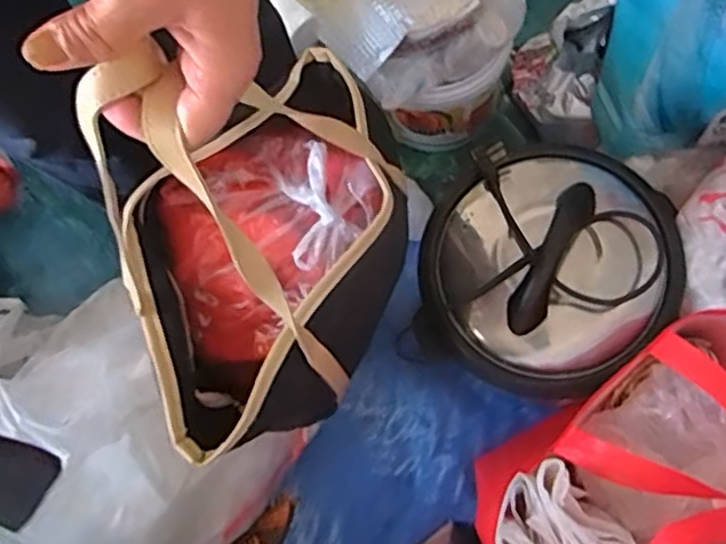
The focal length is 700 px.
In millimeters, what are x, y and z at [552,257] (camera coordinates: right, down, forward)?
(194, -14, 695)

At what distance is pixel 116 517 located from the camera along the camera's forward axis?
754 millimetres

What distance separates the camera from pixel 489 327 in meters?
0.79

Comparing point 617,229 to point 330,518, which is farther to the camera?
point 330,518

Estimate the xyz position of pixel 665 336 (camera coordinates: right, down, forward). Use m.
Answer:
(0.258, 0.056, 0.568)

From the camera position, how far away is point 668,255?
27.62 inches

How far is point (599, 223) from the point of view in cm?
70.8

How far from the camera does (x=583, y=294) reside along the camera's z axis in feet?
2.19

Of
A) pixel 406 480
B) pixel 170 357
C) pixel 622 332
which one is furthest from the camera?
pixel 406 480

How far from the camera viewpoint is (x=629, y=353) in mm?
677

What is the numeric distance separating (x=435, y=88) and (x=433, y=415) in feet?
1.34

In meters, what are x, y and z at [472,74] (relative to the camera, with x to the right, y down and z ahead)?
(0.134, -0.237, 0.828)

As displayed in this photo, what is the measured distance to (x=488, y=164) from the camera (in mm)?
739

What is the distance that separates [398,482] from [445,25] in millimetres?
553

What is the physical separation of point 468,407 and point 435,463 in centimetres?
8.1

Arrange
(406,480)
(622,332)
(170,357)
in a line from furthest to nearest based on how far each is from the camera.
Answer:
(406,480) > (622,332) > (170,357)

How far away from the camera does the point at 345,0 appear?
696mm

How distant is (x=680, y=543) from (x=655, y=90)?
476 mm

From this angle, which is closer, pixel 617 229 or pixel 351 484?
pixel 617 229

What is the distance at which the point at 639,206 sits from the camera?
2.332 feet

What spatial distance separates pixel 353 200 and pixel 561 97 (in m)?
0.42

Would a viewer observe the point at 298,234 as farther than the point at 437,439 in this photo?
No

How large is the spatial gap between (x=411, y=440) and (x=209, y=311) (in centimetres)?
35.9
